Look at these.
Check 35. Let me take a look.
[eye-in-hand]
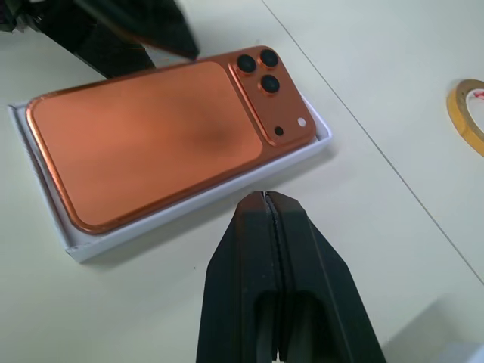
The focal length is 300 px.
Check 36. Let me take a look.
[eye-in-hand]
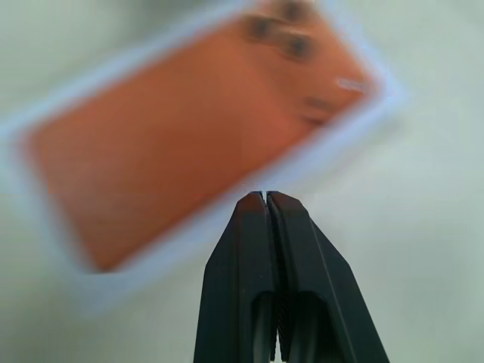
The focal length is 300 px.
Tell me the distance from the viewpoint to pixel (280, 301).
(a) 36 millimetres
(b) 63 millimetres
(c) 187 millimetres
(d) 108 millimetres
b

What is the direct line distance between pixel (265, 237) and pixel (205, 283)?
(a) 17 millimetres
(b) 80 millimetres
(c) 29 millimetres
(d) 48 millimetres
a

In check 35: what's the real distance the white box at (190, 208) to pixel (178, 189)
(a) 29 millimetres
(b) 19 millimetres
b

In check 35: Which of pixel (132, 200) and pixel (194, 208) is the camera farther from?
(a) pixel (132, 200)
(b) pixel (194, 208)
b

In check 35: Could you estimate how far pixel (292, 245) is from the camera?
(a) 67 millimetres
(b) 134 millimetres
a

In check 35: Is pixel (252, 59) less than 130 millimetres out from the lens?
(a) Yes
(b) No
b

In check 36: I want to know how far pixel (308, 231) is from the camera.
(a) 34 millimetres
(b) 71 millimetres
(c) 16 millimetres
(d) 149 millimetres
b

